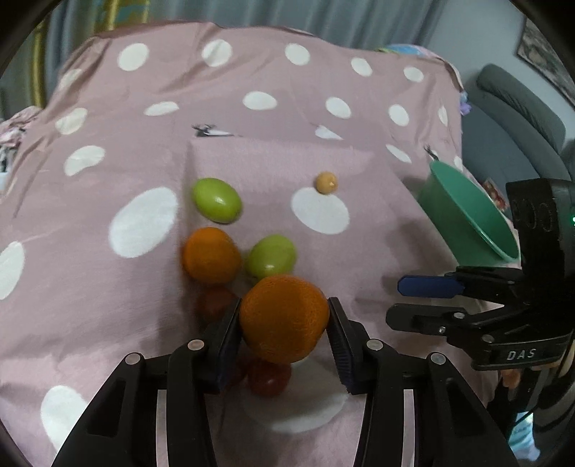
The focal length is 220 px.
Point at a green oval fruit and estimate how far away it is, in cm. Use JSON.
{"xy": [271, 257], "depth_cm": 15.5}
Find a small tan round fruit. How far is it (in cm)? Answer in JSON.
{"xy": [326, 182], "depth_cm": 25.0}
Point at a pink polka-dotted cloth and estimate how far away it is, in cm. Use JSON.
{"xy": [108, 323], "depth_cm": 10.6}
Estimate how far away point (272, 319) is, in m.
0.093
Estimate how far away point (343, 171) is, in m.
0.288
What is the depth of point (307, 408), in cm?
10.0
